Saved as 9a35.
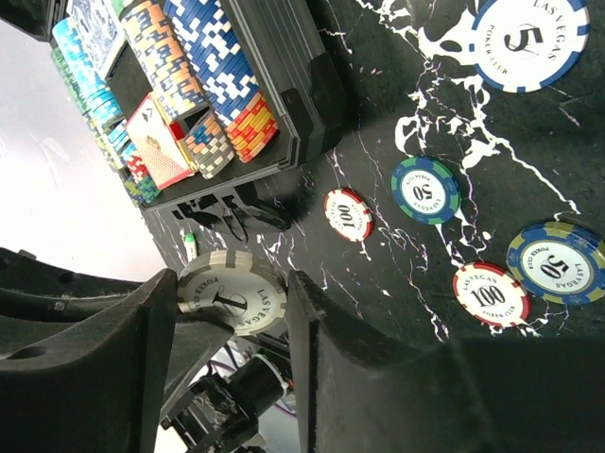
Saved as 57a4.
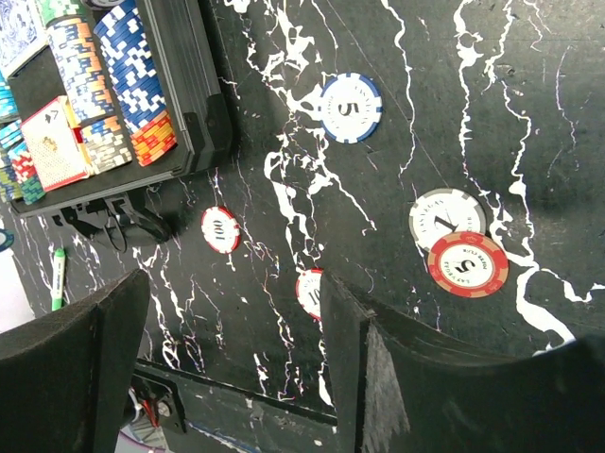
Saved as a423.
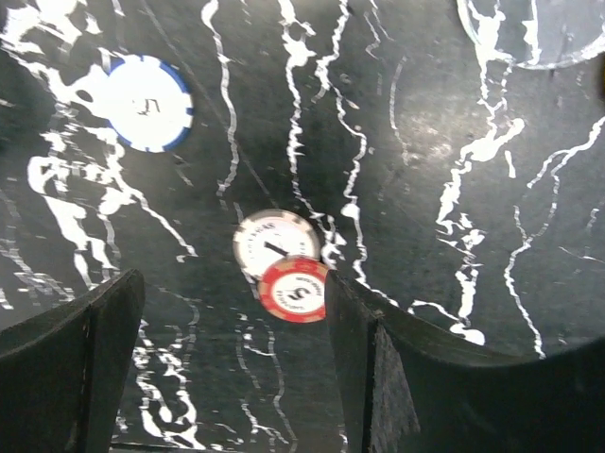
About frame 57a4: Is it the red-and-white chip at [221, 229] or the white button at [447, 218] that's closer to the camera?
The white button
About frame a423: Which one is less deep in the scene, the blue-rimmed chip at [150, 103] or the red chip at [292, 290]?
The blue-rimmed chip
